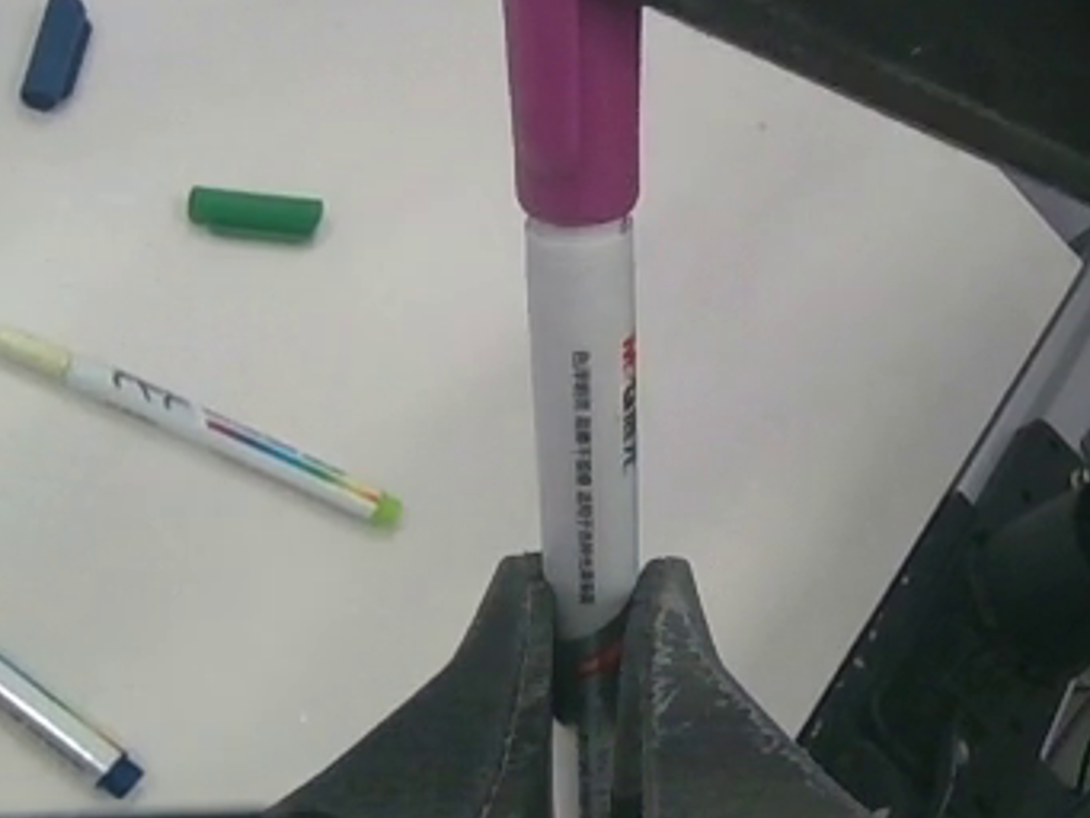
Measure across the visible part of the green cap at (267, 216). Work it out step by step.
Real size ≈ 3.9 cm
Edges: (189, 208), (317, 221)
Apparent size = √((317 - 189)² + (221 - 208)²) = 129 px
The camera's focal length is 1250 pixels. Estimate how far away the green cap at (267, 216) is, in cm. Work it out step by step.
Depth = focal length × real size / apparent size = 1250 × 3.9 / 129 = 37.8 cm
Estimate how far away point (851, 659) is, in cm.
45.9
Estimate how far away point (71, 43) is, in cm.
38.7
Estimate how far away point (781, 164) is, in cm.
57.5
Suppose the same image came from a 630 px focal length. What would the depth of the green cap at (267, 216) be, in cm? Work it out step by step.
Depth = focal length × real size / apparent size = 630 × 3.9 / 129 = 19.0 cm
